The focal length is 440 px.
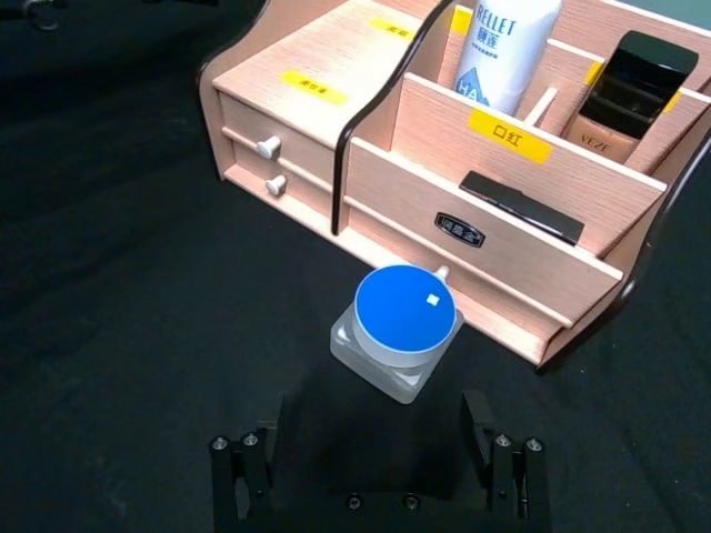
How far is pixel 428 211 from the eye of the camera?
252mm

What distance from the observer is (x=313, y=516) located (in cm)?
10.1

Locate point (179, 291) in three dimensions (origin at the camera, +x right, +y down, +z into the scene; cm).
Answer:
(-11.4, 1.6, 28.7)

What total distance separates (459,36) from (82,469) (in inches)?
13.49

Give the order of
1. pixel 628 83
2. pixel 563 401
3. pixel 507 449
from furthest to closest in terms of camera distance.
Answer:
pixel 563 401, pixel 628 83, pixel 507 449

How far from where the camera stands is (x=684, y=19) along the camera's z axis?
0.380m

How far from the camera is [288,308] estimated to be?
0.285m

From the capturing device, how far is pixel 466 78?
10.20 inches

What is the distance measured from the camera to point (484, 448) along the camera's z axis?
139 mm

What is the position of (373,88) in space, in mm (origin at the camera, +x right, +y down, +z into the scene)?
(14, -121, 295)

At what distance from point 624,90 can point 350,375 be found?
219 millimetres

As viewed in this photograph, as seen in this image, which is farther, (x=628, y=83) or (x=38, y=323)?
(x=38, y=323)

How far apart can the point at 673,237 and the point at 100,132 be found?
481 millimetres

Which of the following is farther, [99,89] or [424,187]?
[99,89]

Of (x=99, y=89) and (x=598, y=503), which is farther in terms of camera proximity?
(x=99, y=89)

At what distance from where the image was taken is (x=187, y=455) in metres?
0.232

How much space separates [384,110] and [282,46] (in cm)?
10.5

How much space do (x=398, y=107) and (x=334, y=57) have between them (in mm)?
69

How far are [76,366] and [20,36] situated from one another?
39.6 centimetres

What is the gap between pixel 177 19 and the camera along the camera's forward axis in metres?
0.491

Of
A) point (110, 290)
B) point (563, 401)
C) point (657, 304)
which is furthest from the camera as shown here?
point (657, 304)

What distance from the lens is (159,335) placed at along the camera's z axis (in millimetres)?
269

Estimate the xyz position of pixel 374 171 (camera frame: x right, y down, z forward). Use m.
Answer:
(0.013, -0.056, 0.256)
